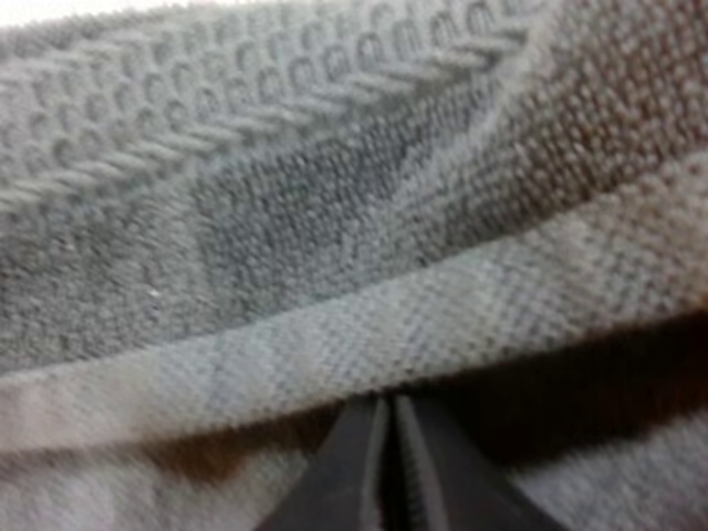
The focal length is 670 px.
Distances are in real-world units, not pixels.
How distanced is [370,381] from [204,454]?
0.134 feet

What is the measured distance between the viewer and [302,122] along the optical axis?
0.398 ft

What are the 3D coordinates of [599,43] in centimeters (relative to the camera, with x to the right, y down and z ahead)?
(3.5, -3.4, 10.0)

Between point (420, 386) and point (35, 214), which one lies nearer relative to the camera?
point (420, 386)

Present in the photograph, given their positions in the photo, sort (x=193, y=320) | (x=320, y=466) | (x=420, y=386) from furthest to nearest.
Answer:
(x=193, y=320) > (x=420, y=386) > (x=320, y=466)

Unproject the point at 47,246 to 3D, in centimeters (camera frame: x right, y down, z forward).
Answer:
(-6.5, -0.6, 14.1)

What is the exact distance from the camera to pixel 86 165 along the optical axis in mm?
137

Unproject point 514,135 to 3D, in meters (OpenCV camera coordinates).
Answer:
(0.024, -0.022, 0.106)

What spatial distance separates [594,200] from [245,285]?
65mm

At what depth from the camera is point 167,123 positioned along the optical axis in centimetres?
13.1

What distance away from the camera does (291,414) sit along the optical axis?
0.125 metres

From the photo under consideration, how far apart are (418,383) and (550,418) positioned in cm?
2.2

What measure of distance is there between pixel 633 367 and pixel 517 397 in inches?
0.72

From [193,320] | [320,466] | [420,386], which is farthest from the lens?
[193,320]

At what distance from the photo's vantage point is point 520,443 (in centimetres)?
11.1

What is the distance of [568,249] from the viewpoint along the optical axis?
0.103 m

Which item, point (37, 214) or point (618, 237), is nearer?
point (618, 237)

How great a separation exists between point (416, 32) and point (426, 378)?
0.058 metres

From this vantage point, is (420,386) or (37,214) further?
(37,214)

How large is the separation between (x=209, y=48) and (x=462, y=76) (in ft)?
0.161

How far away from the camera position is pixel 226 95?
12.7cm

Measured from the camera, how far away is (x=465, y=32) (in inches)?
4.41

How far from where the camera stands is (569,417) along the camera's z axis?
10.8cm
